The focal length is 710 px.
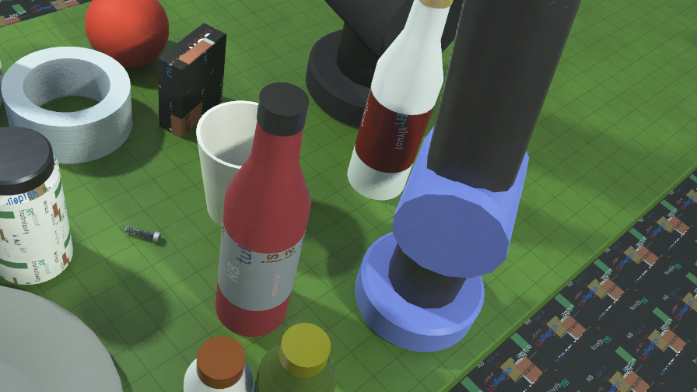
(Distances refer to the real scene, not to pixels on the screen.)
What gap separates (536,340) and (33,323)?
4.324 feet

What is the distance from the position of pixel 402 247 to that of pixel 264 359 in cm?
13.1

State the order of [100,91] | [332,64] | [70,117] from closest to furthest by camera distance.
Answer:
[70,117] < [100,91] < [332,64]

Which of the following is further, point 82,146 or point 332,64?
point 332,64

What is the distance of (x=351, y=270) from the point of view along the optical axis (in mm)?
636

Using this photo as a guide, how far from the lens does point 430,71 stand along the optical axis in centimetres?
59.0

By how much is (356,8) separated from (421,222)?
10.96 inches

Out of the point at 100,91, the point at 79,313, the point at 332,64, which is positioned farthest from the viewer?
the point at 332,64

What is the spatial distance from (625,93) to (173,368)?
2.155 feet

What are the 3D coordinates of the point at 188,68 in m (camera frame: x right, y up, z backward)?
(-0.147, 0.117, -0.649)

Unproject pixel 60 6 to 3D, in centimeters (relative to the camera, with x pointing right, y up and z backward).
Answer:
(-86.1, 56.6, -210.7)

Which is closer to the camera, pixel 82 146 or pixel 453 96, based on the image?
pixel 453 96

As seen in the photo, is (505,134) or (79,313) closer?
(505,134)

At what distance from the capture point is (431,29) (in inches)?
22.23

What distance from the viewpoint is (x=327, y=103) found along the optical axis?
2.478 feet

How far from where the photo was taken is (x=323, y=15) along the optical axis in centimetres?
88.7

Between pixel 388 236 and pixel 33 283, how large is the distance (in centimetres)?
29.5

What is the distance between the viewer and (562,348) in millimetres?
1637

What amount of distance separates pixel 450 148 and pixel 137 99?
0.395 metres

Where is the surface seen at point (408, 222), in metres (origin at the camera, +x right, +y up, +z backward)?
(0.042, -0.018, -0.495)

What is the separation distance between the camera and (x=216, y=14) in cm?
84.7

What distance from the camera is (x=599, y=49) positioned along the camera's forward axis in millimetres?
955

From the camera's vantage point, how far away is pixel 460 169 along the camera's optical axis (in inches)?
18.32
